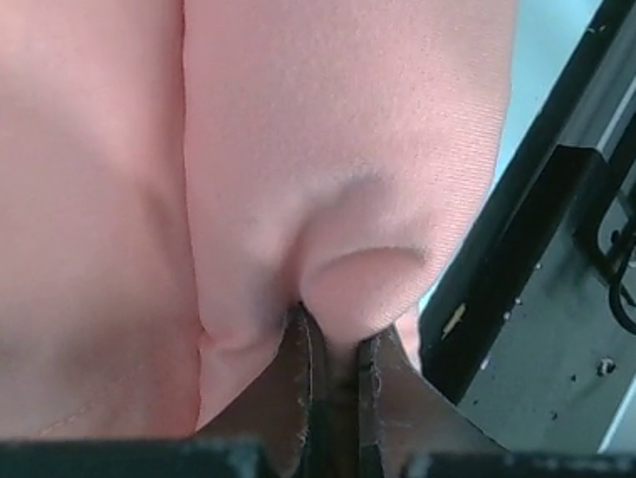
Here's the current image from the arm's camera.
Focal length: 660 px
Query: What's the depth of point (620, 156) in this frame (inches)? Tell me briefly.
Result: Point (620, 156) appears at a camera distance of 10.5 inches.
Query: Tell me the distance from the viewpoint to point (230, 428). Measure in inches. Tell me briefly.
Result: In camera coordinates, point (230, 428) has a depth of 3.3 inches.
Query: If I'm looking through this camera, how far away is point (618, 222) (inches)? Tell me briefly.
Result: The range from the camera to point (618, 222) is 10.5 inches.
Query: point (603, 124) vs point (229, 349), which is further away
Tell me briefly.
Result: Out of point (603, 124) and point (229, 349), the one further from the camera is point (603, 124).
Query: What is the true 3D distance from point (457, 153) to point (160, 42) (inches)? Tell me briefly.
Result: As the crow flies, point (457, 153) to point (160, 42) is 2.7 inches.
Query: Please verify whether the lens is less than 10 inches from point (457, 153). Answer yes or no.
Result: Yes
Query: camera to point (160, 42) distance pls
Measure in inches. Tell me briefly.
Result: From the lens, point (160, 42) is about 5.7 inches away.
